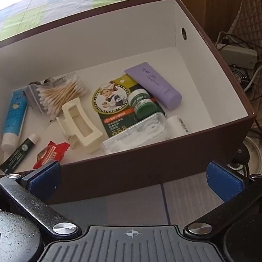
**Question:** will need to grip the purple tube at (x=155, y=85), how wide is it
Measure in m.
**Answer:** Something like 0.032 m.

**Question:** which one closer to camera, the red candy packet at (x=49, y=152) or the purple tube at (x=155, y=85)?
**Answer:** It looks like the red candy packet is nearer.

